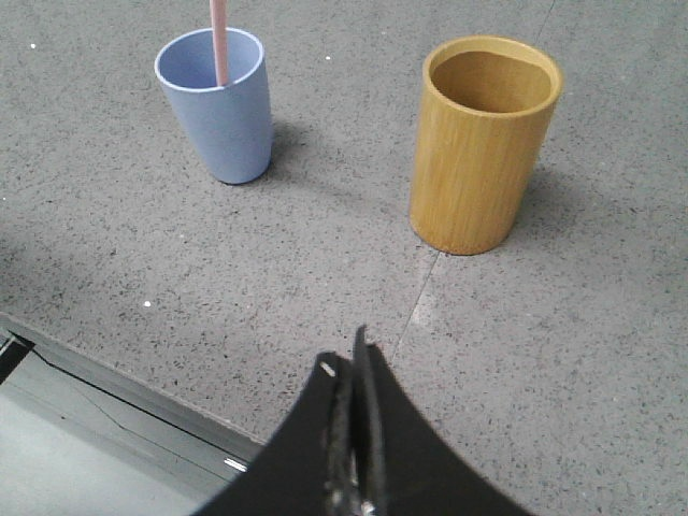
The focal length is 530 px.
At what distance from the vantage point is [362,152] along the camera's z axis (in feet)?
1.547

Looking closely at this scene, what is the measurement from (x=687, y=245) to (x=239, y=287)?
0.332 m

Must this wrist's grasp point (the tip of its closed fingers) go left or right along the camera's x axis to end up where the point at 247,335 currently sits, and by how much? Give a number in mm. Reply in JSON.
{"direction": "left", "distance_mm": 67}

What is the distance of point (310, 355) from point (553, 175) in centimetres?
25.4

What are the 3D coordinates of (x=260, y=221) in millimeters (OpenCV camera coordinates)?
(-65, -19, 427)

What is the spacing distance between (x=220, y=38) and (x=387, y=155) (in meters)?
0.197

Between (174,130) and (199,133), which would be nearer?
(199,133)

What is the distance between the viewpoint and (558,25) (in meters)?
0.579

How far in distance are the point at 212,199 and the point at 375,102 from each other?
0.610 feet

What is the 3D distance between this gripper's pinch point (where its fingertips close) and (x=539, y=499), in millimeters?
235

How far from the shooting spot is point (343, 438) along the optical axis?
8.5 cm

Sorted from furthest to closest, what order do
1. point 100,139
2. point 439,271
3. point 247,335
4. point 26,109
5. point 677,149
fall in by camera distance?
point 26,109 → point 100,139 → point 677,149 → point 439,271 → point 247,335

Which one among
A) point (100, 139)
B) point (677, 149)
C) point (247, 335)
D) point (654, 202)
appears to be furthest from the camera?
point (100, 139)

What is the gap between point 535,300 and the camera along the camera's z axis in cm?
37.2

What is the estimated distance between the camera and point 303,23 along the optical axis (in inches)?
23.79

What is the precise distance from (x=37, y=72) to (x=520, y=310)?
0.540 meters

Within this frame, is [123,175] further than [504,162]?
Yes

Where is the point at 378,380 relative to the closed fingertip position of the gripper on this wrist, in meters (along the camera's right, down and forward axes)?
(0.004, -0.007, -0.020)

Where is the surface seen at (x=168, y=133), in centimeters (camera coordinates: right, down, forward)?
(-16.1, -10.5, 49.8)

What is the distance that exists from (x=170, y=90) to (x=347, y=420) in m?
0.333

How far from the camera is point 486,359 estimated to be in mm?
347

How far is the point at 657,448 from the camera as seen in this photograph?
0.309m

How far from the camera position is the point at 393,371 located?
0.344 metres

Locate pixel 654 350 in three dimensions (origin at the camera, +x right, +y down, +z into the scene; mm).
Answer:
(202, 68, 345)

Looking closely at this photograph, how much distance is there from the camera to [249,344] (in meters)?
0.361

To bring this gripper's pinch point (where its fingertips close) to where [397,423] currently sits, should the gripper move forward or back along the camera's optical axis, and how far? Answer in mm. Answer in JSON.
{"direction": "back", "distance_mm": 34}

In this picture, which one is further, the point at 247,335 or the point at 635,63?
the point at 635,63
